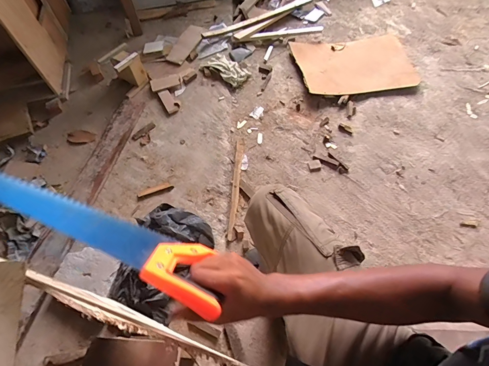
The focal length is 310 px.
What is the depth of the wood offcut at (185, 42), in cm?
159.2
